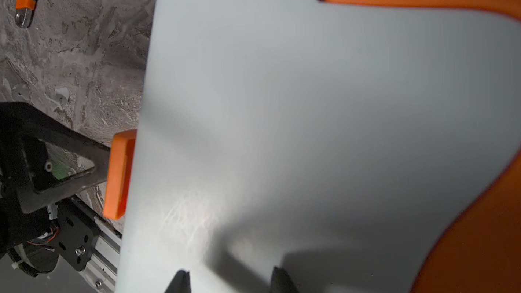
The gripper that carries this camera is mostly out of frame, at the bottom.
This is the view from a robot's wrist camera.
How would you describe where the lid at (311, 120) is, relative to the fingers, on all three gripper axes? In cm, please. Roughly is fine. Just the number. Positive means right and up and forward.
[3, 6, 2]
